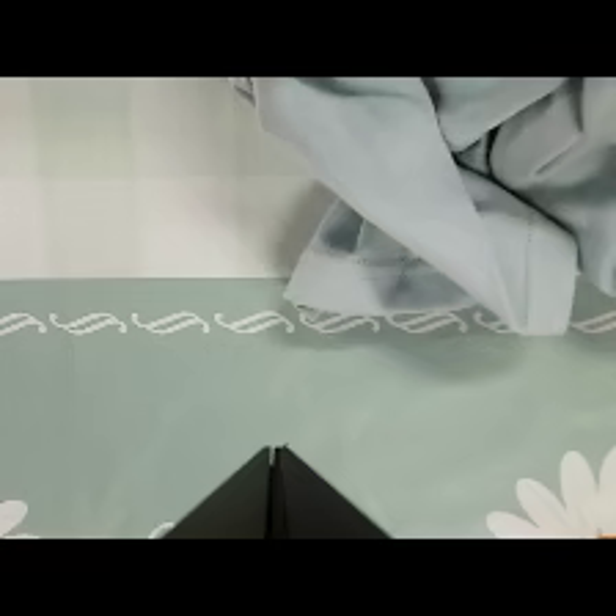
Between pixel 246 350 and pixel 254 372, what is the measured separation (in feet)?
0.036

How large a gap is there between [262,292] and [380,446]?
0.090 metres

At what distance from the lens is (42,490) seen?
0.306 m

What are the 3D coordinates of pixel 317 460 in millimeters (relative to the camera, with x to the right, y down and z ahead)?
(23, 55, 294)

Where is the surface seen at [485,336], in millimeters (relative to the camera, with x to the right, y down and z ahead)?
(95, -2, 274)

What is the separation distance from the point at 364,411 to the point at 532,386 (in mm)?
74

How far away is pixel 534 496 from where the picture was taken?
0.966 feet

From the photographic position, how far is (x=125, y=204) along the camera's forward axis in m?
0.265

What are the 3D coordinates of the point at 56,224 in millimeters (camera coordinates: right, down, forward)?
(-90, -50, 268)

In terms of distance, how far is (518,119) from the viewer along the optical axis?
24.6 centimetres

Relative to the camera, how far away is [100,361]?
0.287m

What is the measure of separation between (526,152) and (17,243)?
0.212 m

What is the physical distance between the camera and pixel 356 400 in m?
0.285

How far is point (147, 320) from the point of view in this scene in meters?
0.280

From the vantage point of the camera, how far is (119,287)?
0.906ft

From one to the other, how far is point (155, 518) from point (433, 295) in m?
0.168

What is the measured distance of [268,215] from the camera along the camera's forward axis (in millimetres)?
263

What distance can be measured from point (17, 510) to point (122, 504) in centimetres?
5.2
